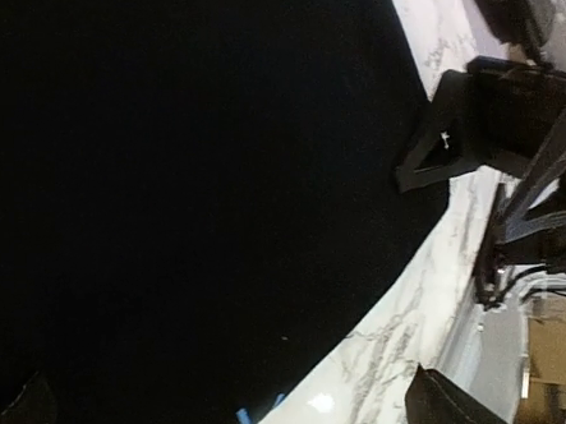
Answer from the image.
> In the wrist image, what vertical offset does the black cloth at (118,97) have from the end effector's pointing axis? In cm, please. Digits only. Use signs: + is up.
+5.6
> How far in front of the end effector tip, along its axis, is the black cloth at (118,97)? In cm, please. Digits only.
6.8
> Can you confirm the black cloth at (118,97) lies to the right of the end effector? (Y/N)
N.
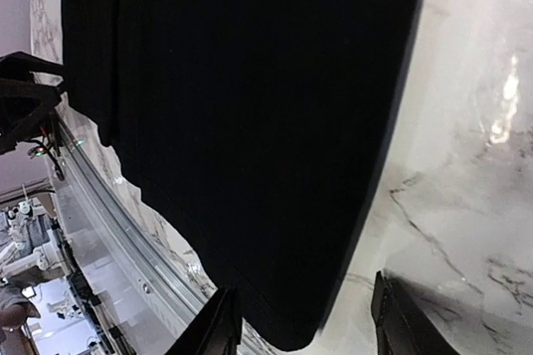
> In the wrist image, what vertical offset does the black garment at (237,25) have from the end effector's pointing axis? In cm, please. Digits only. Positive means up.
+7.2
> How far in front of the end effector tip, along its axis, is the black garment at (237,25)? In cm, please. Digits only.
4.7
> Can you confirm the black garment at (237,25) lies to the right of the end effector? (Y/N)
N.
